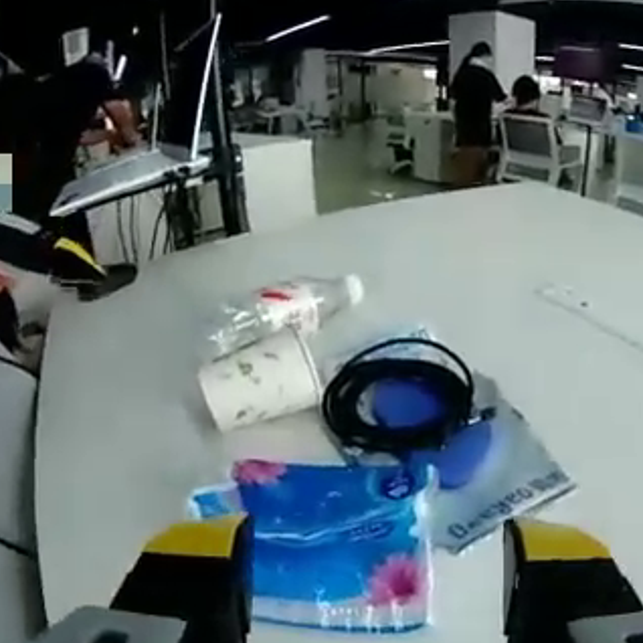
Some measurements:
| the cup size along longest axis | 0.082 metres |
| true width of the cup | 0.055 metres |
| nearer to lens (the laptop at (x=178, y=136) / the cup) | the cup |
